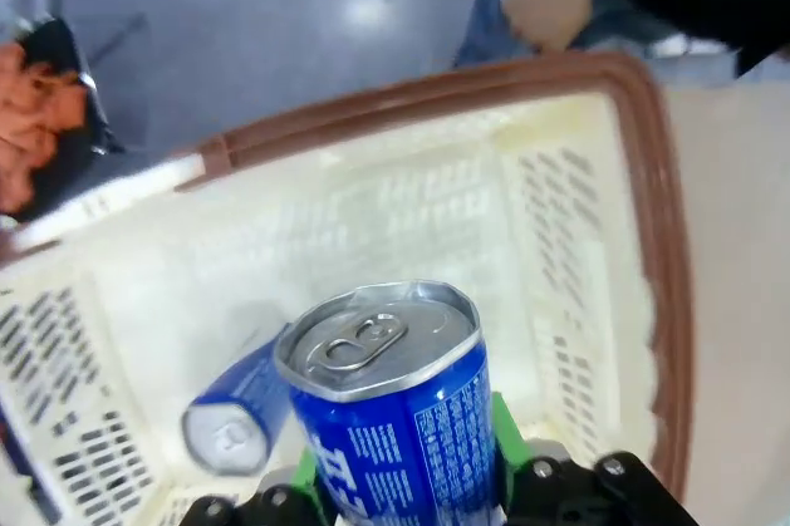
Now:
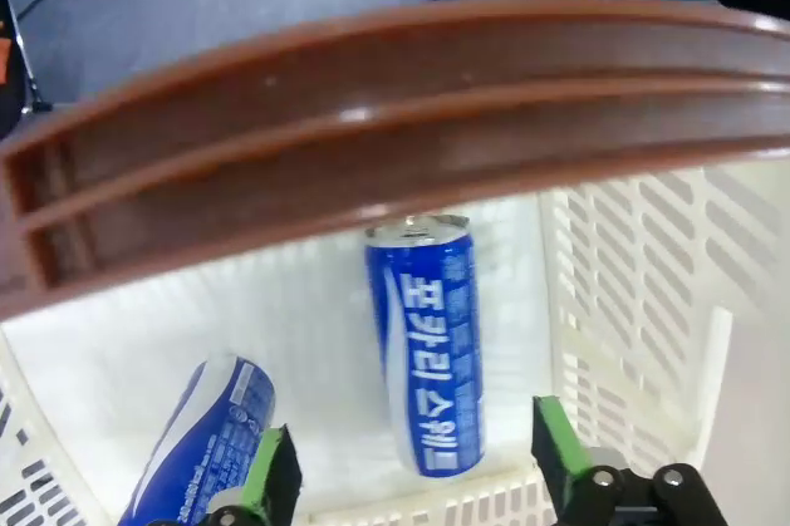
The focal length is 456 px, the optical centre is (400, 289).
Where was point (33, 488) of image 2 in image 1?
[110, 430]
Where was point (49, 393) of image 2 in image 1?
[132, 358]
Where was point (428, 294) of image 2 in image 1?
moved
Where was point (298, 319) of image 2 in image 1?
[329, 294]
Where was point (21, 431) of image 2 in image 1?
[106, 386]
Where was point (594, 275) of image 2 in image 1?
[542, 251]
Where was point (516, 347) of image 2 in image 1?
[497, 317]
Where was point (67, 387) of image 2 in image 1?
[148, 352]
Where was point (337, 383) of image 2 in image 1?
hidden
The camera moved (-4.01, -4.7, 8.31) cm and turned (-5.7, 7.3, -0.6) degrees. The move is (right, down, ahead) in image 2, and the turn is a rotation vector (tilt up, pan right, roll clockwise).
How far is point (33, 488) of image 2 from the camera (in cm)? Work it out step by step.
Match in image 1: (110, 430)
Lens distortion: too large to triangulate
Depth by eye ≈ 20.9 cm
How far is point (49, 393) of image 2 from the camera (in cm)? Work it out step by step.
Match in image 1: (132, 358)
Lens distortion: too large to triangulate
Depth by eye ≈ 24.2 cm
